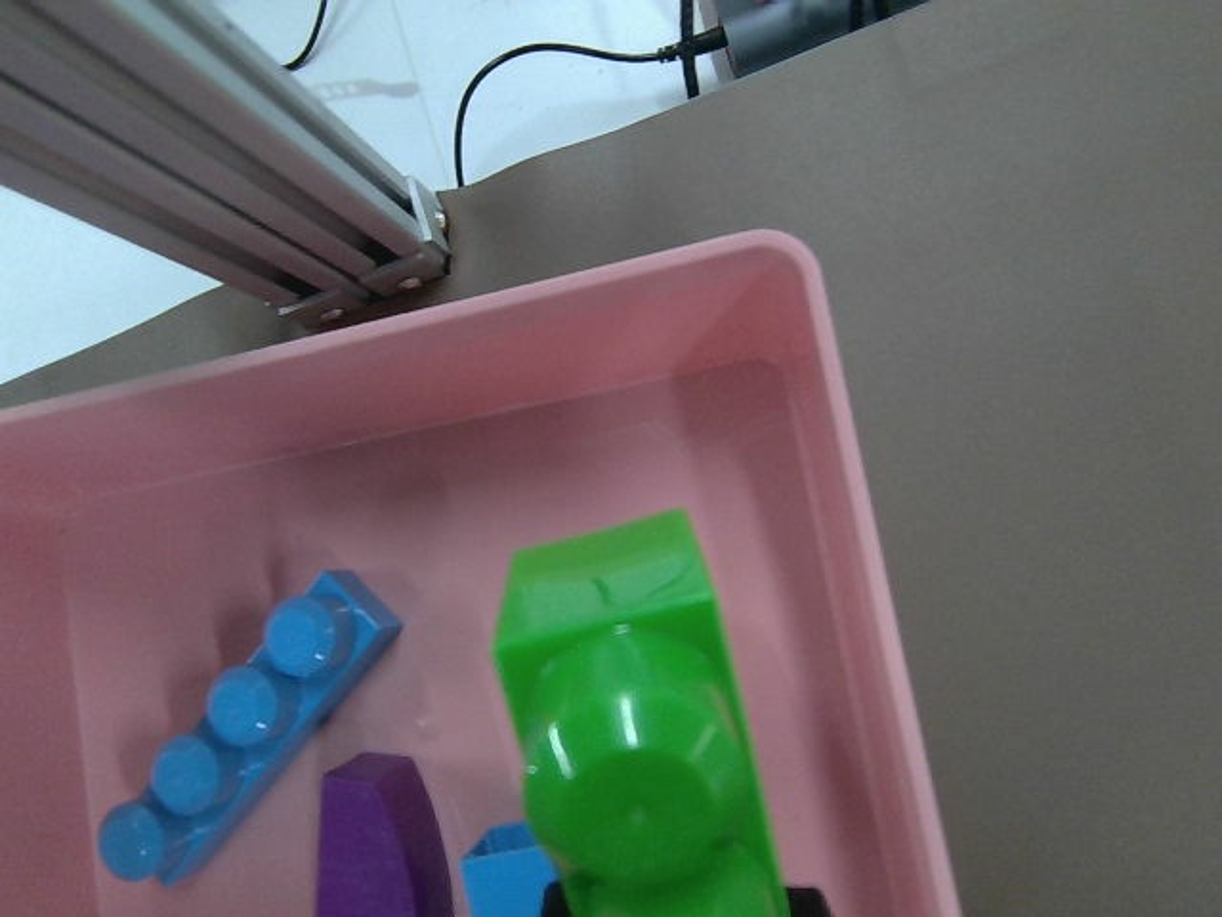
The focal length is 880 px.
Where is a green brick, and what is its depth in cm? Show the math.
Position in the image: (631, 746)
Opposite edges: (524, 761), (744, 710)
Size in pixels = sqrt((744 - 524)^2 + (761 - 710)^2) = 226 px
Physical size ≈ 3.0 cm
Depth = focal length * physical size / size in pixels = 880 * 3.0 / 226 = 11.7 cm
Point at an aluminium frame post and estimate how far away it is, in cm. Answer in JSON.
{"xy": [231, 172], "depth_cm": 23.5}
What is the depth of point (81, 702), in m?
0.346
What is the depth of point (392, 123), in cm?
47.0
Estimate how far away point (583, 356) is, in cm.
27.8
